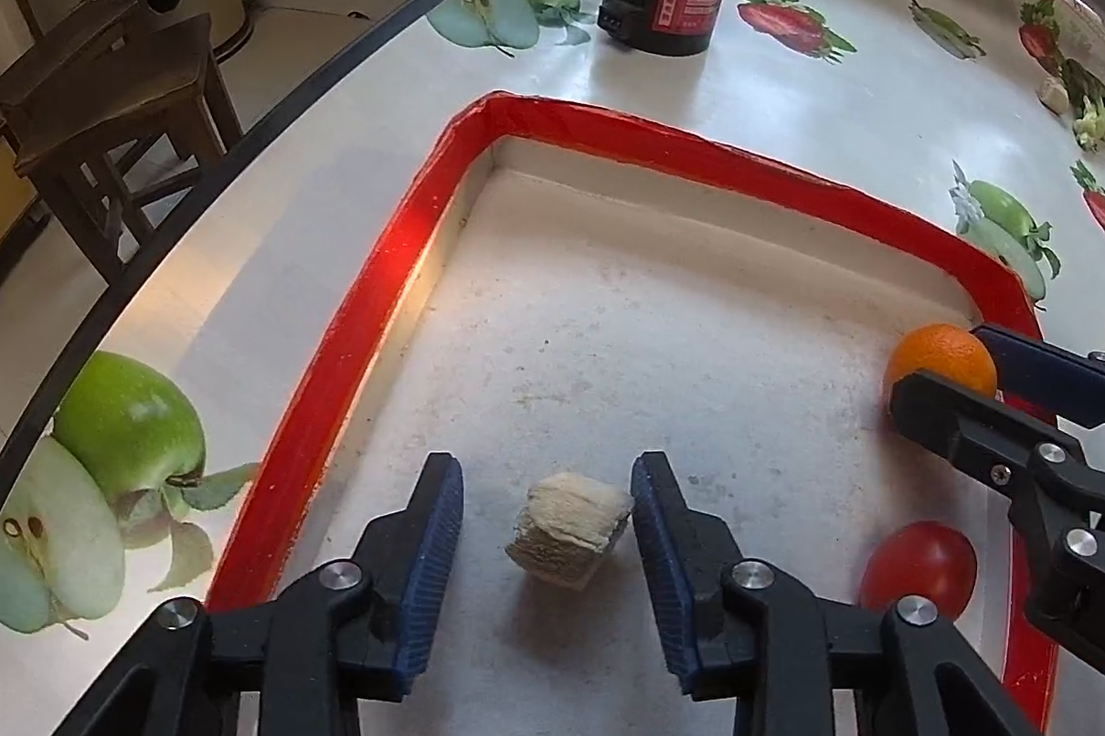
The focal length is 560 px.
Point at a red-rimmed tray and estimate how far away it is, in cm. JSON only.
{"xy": [389, 291], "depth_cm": 13.8}
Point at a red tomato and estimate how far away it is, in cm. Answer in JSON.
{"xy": [921, 568], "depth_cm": 10.0}
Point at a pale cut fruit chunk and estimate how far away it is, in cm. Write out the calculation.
Location: (569, 528)
Opposite edges: (520, 510), (613, 547)
Apparent size = √((613 − 520)² + (547 − 510)²) = 100 px
Actual size ≈ 2.0 cm
Distance = focal length × actual size ÷ apparent size = 560 × 2.0 ÷ 100 = 11.2 cm
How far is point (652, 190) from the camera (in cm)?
17.8
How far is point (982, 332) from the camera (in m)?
0.135
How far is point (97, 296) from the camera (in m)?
0.983
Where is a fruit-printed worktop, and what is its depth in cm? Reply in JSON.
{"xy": [845, 154], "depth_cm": 21.7}
